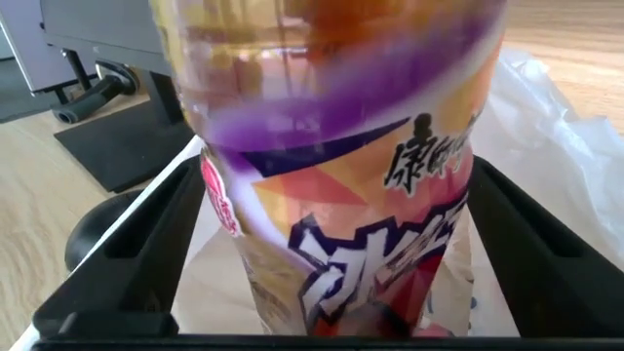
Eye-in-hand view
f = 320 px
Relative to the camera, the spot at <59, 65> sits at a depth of 79cm.
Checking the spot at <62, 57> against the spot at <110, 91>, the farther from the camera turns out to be the spot at <62, 57>.
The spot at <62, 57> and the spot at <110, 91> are 45cm apart.
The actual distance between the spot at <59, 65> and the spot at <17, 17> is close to 12cm.
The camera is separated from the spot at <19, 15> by 71cm.
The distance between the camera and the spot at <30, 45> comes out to 74cm.
